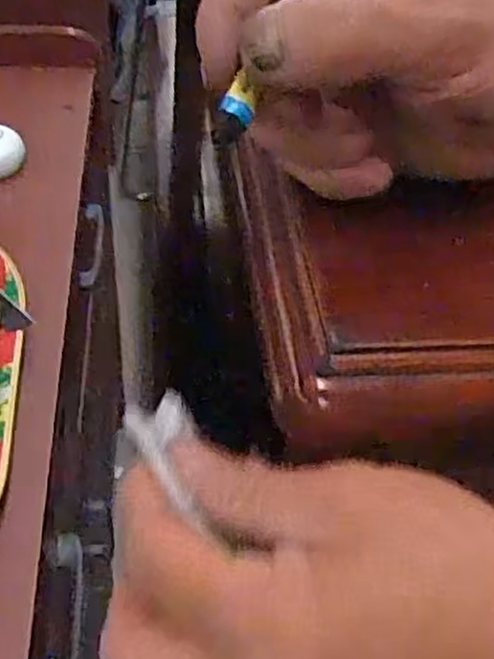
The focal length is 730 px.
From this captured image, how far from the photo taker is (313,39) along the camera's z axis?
20.7 centimetres

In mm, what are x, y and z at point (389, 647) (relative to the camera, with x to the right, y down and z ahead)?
(36, 80, 187)

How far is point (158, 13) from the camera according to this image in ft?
4.907

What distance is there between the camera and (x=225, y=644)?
0.621 ft

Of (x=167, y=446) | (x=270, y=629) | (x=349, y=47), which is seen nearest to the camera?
(x=270, y=629)

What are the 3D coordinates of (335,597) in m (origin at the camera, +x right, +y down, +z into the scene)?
(0.023, 0.069, 0.190)

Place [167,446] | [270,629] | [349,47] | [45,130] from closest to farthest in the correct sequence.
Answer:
1. [270,629]
2. [349,47]
3. [167,446]
4. [45,130]

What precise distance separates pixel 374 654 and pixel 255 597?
3.3 centimetres

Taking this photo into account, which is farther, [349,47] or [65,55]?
[65,55]

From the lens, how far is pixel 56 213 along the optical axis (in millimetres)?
735

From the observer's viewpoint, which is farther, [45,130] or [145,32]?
[145,32]

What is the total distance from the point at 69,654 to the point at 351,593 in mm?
357

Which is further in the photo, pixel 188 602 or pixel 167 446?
pixel 167 446

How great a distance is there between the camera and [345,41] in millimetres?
207

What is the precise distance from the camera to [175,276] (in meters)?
1.001

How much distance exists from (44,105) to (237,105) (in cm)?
61.1

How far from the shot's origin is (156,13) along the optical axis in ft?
4.906

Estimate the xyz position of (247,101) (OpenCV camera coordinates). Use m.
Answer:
(0.000, -0.069, 0.220)

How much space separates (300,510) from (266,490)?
0.013m

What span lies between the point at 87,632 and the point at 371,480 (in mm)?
350

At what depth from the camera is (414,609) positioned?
0.191 meters

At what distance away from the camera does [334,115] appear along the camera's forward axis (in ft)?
0.765
